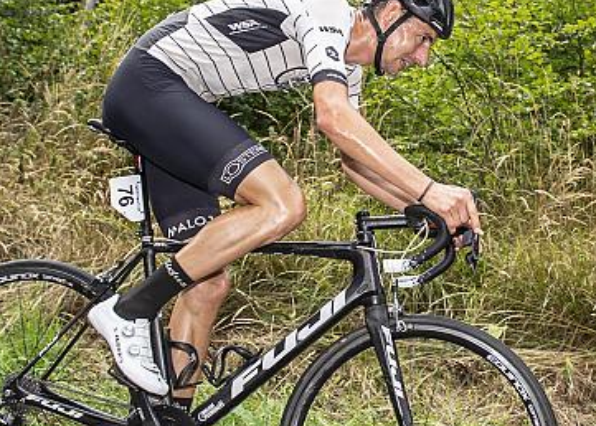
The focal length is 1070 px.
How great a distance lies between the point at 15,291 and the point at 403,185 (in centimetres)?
172

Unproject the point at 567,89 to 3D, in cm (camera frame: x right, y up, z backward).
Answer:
(197, 90, -790)

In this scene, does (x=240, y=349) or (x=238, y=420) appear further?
(x=238, y=420)

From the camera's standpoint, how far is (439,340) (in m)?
3.44

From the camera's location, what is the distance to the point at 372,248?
351 centimetres

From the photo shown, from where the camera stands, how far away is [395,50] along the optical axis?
3647 mm

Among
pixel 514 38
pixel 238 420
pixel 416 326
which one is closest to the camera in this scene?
pixel 416 326

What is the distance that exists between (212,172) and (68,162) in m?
4.45

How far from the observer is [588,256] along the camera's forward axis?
6.09 m

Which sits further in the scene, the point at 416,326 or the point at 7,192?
the point at 7,192

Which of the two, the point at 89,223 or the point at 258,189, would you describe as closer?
the point at 258,189

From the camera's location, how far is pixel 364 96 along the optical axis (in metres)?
8.12

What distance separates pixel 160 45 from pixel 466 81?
4367mm

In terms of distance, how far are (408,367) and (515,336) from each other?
8.73 ft

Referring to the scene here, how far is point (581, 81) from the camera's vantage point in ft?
25.5

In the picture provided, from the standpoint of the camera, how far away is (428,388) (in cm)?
395

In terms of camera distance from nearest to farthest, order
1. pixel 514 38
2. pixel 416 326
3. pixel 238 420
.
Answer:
pixel 416 326
pixel 238 420
pixel 514 38

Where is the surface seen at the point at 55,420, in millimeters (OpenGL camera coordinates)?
(-917, -783, -4032)

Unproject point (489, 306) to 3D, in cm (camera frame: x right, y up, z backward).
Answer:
(111, -54, -621)

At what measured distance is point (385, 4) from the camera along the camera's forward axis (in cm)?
363

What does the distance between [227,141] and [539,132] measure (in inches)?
167

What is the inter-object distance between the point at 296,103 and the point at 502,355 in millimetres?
5052

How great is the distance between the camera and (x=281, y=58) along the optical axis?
3.70 metres
